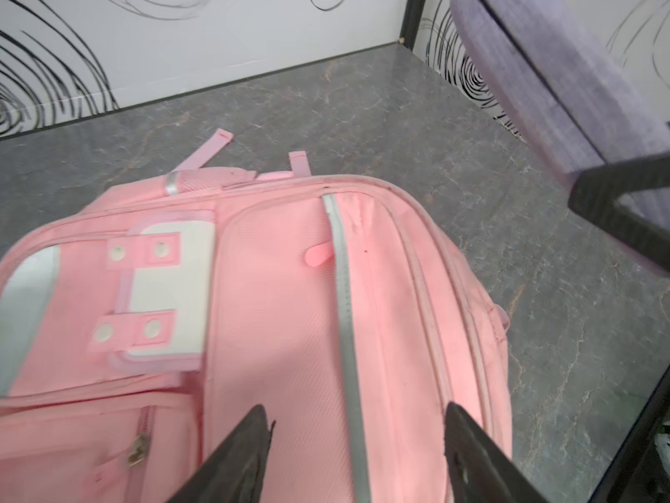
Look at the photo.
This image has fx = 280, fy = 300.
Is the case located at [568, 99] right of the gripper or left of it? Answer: For the case located at [568, 99], it's right.
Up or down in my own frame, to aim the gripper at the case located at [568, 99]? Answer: Shift up.
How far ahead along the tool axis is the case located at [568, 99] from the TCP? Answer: Around 2.5 inches to go.
